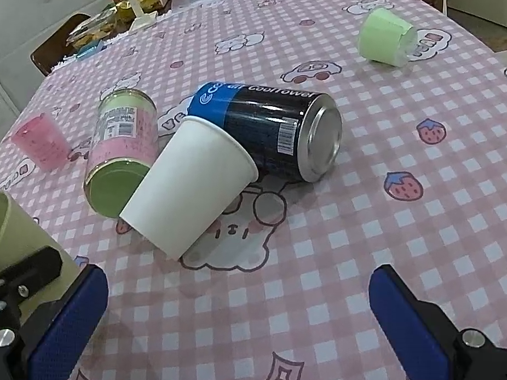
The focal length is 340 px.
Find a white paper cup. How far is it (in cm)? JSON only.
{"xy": [200, 172], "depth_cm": 22.5}
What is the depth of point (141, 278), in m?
0.24
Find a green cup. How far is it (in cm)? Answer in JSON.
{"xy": [389, 39], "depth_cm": 29.7}
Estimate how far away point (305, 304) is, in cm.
19.2
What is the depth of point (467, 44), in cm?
31.9
